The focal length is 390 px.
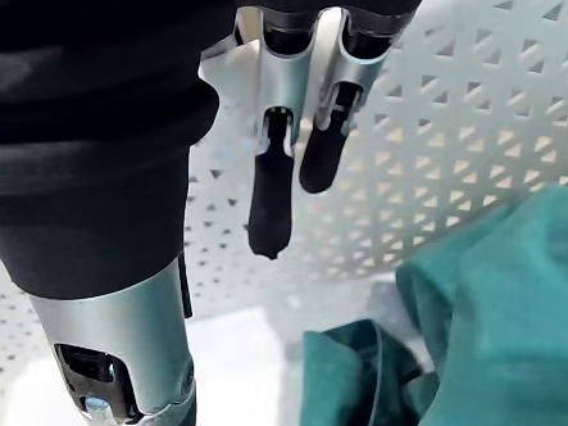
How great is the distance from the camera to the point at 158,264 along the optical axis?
62 mm

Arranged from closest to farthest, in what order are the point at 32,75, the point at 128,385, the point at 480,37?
the point at 32,75 < the point at 128,385 < the point at 480,37

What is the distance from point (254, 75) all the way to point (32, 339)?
0.228m

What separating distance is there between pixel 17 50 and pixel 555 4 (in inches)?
6.53

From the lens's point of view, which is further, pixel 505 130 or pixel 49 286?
pixel 505 130

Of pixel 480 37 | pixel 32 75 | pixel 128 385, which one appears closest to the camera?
pixel 32 75

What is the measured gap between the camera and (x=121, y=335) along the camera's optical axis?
6.2 cm

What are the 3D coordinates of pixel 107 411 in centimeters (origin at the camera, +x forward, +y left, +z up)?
(6.9, 3.3, -3.7)

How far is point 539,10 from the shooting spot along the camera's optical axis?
14.2 centimetres

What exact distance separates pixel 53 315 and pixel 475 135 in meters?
0.177

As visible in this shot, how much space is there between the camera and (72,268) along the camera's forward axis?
5.5 centimetres

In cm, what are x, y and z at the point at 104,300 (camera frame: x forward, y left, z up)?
(5.9, 2.9, -1.4)

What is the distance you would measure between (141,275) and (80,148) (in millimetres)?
24

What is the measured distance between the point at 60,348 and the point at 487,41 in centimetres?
16.3

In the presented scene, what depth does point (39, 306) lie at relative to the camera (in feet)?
0.193

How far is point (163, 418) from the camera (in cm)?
7.5

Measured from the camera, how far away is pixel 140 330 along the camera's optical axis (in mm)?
64

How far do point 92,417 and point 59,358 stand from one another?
1.6 centimetres

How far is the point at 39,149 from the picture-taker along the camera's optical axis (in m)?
0.044

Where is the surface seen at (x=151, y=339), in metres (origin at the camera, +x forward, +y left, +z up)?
(0.066, 0.023, -0.022)

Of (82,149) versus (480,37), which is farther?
(480,37)

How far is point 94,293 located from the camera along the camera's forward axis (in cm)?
5.8

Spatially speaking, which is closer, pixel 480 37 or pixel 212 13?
pixel 212 13
